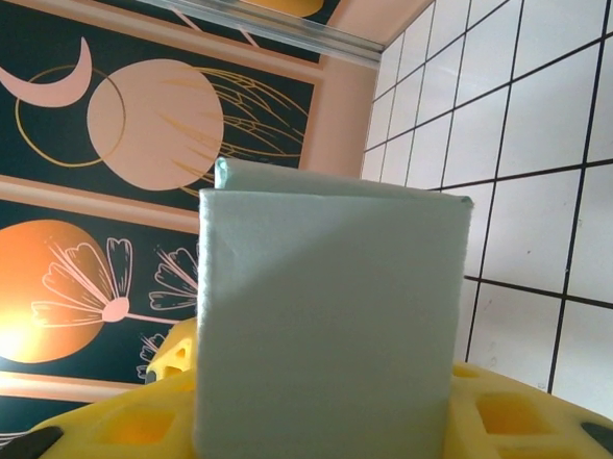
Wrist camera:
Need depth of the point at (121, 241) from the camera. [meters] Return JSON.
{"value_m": 0.779}
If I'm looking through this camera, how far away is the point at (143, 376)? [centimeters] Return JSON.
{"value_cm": 79.4}
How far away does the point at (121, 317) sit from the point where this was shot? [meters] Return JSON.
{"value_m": 0.782}
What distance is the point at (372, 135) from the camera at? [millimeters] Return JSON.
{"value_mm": 773}
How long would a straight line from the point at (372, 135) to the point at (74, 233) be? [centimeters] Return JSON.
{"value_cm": 58.6}
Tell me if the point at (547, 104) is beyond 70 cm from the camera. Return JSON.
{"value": false}
